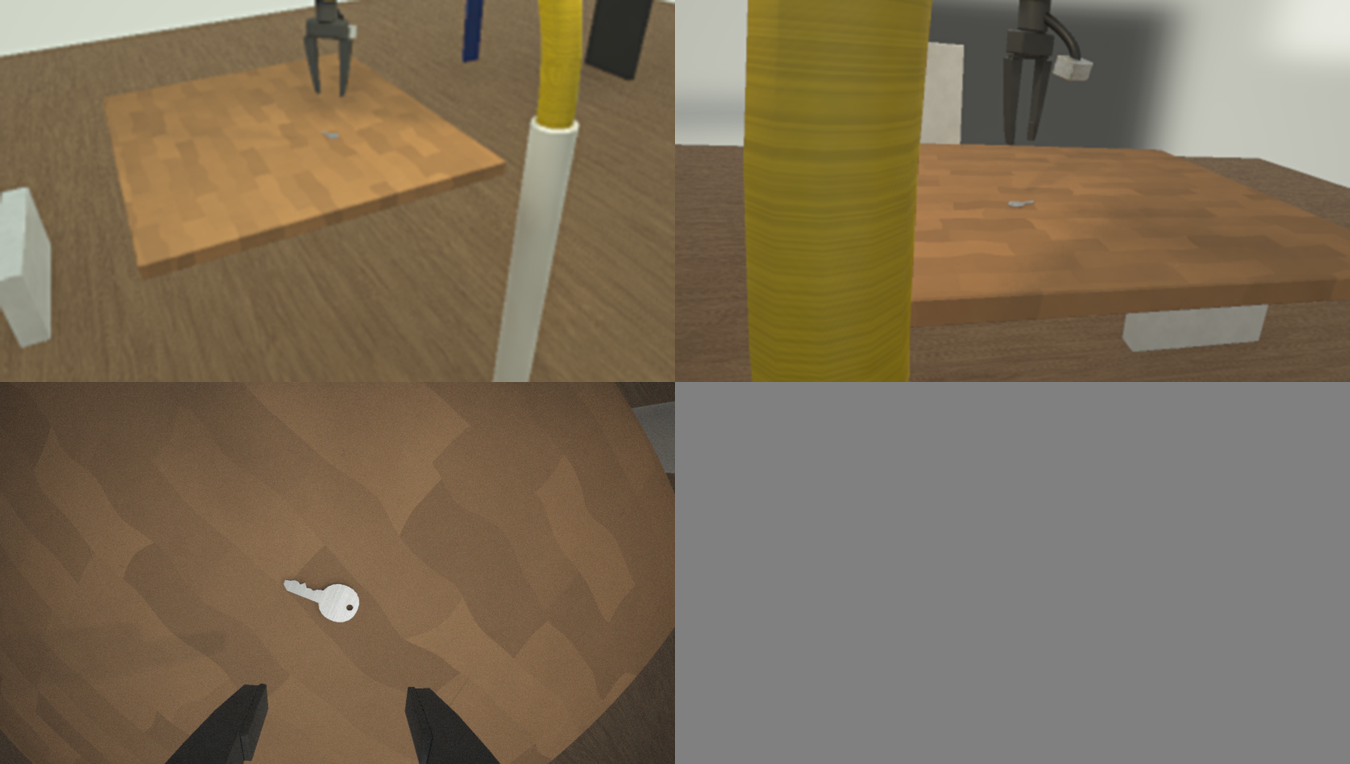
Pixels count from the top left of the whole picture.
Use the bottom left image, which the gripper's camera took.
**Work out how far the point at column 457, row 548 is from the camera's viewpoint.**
187 millimeters.

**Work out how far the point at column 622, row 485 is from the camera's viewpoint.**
174 millimeters.

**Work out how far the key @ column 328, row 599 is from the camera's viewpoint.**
192 millimeters.

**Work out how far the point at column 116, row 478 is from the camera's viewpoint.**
177 millimeters.

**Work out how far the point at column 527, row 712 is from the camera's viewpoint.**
217 millimeters.

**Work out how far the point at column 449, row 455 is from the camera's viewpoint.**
174 millimeters.

